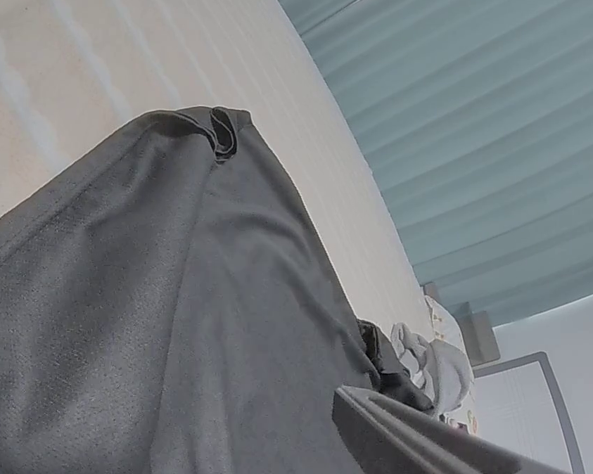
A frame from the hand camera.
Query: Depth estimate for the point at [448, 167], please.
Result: Around 164.8 centimetres.
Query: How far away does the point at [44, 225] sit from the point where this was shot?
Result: Its depth is about 13.0 centimetres.
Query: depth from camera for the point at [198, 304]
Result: Close to 21.3 centimetres.
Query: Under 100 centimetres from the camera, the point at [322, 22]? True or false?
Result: False
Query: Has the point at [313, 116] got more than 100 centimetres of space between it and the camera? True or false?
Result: False
